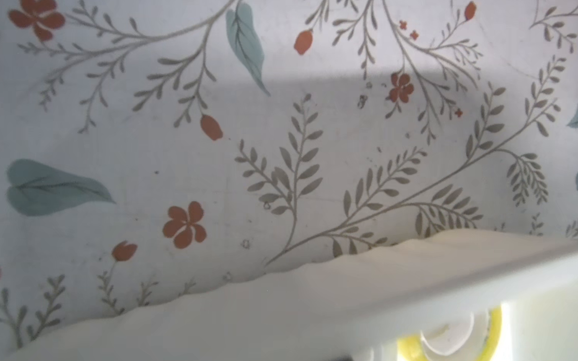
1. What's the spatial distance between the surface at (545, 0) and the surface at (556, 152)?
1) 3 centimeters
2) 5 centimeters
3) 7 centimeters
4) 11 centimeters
3)
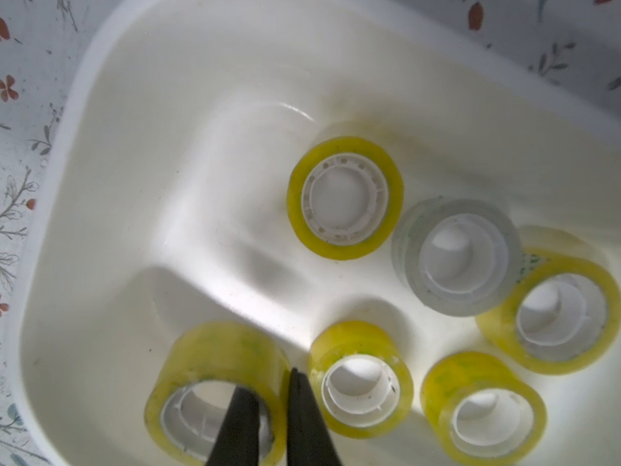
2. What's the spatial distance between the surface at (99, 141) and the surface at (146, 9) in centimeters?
4 centimeters
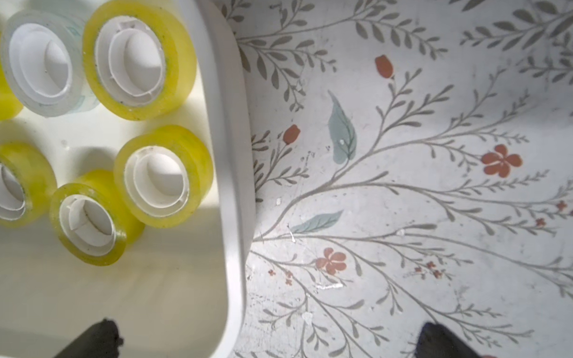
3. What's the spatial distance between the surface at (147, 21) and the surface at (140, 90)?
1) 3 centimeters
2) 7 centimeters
1)
